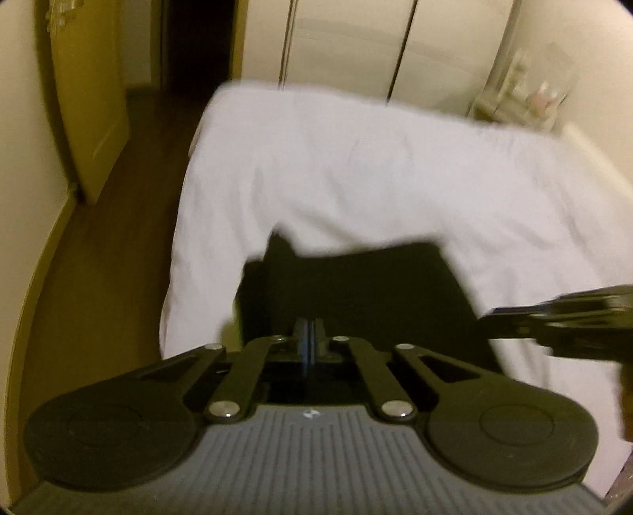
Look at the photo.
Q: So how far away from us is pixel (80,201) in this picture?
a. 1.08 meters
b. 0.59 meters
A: a
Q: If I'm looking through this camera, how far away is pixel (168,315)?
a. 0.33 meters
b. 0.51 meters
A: a
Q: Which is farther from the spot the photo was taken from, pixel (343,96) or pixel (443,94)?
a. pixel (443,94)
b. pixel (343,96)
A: a
